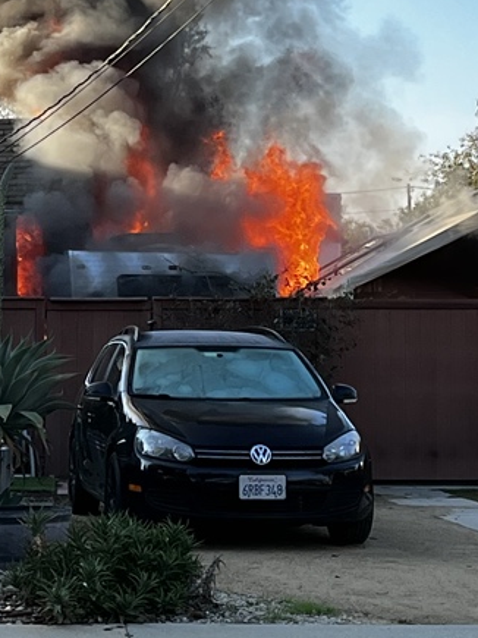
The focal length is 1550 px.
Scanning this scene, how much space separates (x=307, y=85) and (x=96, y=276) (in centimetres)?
512

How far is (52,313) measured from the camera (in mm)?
15930

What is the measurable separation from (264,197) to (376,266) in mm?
2034

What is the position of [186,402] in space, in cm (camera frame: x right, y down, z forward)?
(-39, 62, 1155)

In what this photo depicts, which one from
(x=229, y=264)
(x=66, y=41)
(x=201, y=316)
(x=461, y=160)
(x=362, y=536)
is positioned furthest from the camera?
(x=461, y=160)

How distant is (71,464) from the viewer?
1293cm

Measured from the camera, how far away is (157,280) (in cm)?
1759

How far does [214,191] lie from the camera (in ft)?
70.0

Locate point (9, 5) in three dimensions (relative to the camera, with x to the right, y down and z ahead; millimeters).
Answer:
(-3433, -4701, 22942)

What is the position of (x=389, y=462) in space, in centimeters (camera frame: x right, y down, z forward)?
(154, 148, 1623)

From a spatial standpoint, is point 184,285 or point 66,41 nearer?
point 184,285

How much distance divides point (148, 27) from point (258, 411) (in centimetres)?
1089

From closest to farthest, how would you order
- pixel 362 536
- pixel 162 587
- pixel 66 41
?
1. pixel 162 587
2. pixel 362 536
3. pixel 66 41

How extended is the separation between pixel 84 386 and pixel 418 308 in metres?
4.18

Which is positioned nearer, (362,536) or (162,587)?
(162,587)

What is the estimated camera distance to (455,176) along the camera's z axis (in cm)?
4550

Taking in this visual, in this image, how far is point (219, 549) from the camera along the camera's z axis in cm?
1111

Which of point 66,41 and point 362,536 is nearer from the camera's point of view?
point 362,536

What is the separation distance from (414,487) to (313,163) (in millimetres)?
7096

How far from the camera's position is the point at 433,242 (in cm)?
1993

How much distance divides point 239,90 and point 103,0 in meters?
2.43

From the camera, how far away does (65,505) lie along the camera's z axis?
12332mm

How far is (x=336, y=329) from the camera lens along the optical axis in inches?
624
